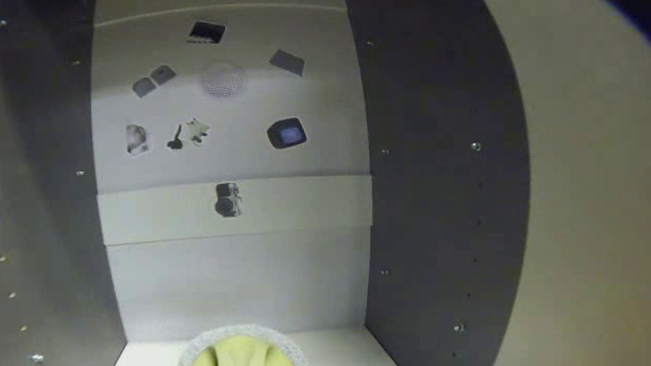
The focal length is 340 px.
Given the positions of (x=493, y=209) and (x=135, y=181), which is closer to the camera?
(x=493, y=209)

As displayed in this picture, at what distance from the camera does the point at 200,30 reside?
15.52 inches

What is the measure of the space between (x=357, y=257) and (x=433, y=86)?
0.889 feet

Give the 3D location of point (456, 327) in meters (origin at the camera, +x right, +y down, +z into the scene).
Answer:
(0.118, 0.129, 0.254)

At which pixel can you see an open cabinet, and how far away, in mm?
(27, 196), 201 mm

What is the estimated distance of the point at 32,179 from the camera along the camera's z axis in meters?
0.213

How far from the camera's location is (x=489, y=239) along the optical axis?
227 millimetres

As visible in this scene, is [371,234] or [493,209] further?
[371,234]

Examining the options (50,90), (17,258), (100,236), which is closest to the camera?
(17,258)

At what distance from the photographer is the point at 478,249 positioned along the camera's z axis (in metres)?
0.239

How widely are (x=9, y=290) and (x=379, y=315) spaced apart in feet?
1.335

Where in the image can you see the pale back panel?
(236, 269)

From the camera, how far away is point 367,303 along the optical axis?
448 mm

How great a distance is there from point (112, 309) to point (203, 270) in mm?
133

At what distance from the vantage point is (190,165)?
0.390 meters

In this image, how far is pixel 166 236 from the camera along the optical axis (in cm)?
37.8

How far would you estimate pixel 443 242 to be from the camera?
28.7 centimetres

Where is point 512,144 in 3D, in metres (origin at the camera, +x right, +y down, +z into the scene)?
(0.124, -0.037, 0.202)

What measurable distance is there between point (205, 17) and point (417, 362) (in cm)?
53.9

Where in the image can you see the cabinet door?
(602, 300)
